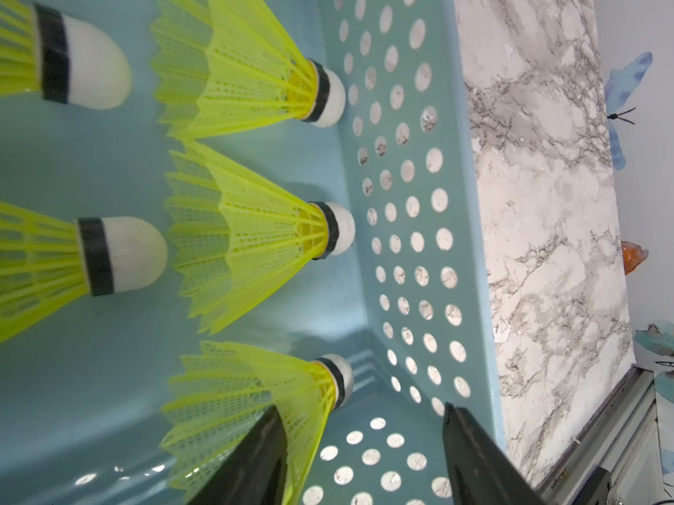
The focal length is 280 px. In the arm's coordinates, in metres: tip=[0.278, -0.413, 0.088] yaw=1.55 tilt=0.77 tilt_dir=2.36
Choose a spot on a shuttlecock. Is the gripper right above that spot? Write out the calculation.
Shuttlecock: pixel (242, 81)
Going straight down, the gripper lands at: (326, 388)
Error right in the picture ≈ -0.034 m
Error up in the picture ≈ 0.119 m
Picture right, in the arm's axes = (cos(yaw), sin(yaw)) = (cos(1.55), sin(1.55)) = (0.021, 1.000)
Picture up, in the arm's axes = (-sin(yaw), cos(yaw)) = (-1.000, 0.021)
Move = error right × picture right + error up × picture up = -0.034 × (0.021, 1.000) + 0.119 × (-1.000, 0.021) = (-0.120, -0.032) m
New position = tip + move = (0.278, -0.413) + (-0.120, -0.032) = (0.158, -0.445) m
Length of the move = √((-0.120)² + (-0.032)²) = 0.124 m
Lined up (within 0.02 m)? 0.124 ≥ 0.02, so no
